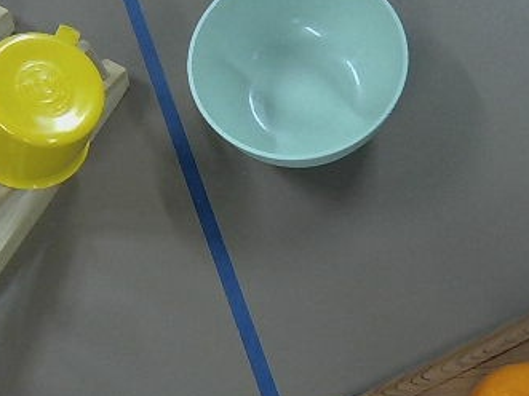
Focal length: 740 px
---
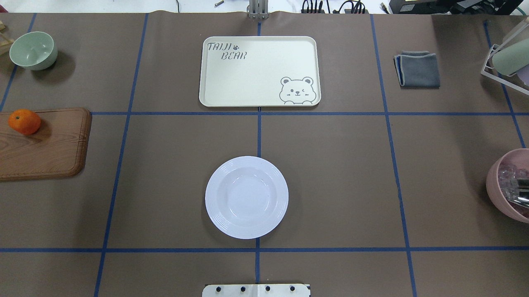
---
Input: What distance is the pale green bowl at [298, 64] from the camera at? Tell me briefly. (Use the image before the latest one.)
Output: 50.7cm, roughly.
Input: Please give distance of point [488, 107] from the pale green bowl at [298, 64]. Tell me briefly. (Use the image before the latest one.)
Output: Approximately 13.1cm.
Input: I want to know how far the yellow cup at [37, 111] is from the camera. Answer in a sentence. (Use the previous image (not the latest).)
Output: It's roughly 41.1cm from the lens.
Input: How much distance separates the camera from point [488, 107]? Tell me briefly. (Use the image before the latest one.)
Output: Roughly 49.0cm.
